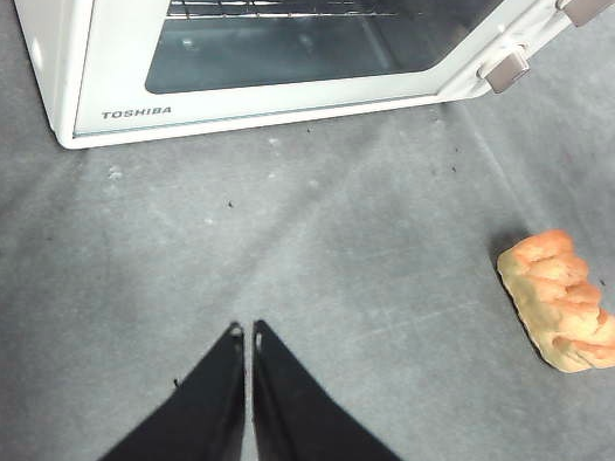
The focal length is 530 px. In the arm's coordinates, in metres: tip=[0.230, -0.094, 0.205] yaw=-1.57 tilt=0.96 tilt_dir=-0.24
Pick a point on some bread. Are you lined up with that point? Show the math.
Bread: pixel (543, 276)
Going straight down, the gripper lands at: (139, 437)
Gap right in the image ≈ 0.280 m
Gap up in the image ≈ 0.120 m
Image right, in the arm's axes = (cos(yaw), sin(yaw)) = (cos(-1.57), sin(-1.57)) = (0.001, -1.000)
Image up, in the arm's axes = (-sin(yaw), cos(yaw)) = (1.000, 0.001)
Move = gap right × image right + gap up × image up = 0.280 × (0.001, -1.000) + 0.120 × (1.000, 0.001) = (0.120, -0.280) m
New position = tip + move = (0.230, -0.094) + (0.120, -0.280) = (0.350, -0.374) m
Distance to move = √(0.120² + (-0.280)²) = 0.305 m
Lined up (within 0.02 m)? 0.305 ≥ 0.02, so no
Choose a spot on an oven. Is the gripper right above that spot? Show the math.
Oven: pixel (359, 46)
Going straight down, the gripper lands at: (139, 437)
Gap right in the image ≈ 0.148 m
Gap up in the image ≈ 0.313 m
Image right, in the arm's axes = (cos(yaw), sin(yaw)) = (cos(-1.57), sin(-1.57)) = (0.001, -1.000)
Image up, in the arm's axes = (-sin(yaw), cos(yaw)) = (1.000, 0.001)
Move = gap right × image right + gap up × image up = 0.148 × (0.001, -1.000) + 0.313 × (1.000, 0.001) = (0.313, -0.148) m
New position = tip + move = (0.230, -0.094) + (0.313, -0.148) = (0.543, -0.242) m
Distance to move = √(0.313² + (-0.148)²) = 0.346 m
Lined up (within 0.02 m)? 0.346 ≥ 0.02, so no
